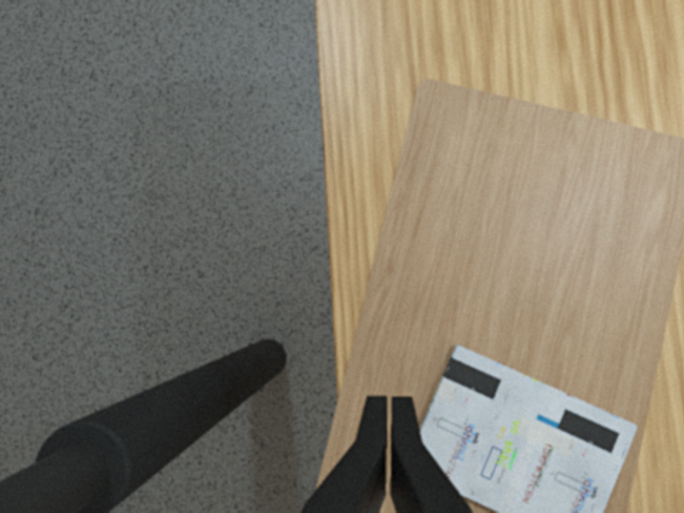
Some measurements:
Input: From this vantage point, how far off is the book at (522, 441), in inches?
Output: 15.2 inches
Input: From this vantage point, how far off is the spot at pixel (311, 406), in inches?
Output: 40.0 inches
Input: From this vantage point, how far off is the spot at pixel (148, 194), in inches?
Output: 43.0 inches
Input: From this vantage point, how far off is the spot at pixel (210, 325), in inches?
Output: 41.5 inches
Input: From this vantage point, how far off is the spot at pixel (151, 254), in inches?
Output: 42.6 inches
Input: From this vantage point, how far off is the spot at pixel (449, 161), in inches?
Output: 16.6 inches
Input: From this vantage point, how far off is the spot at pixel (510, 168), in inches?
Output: 16.3 inches
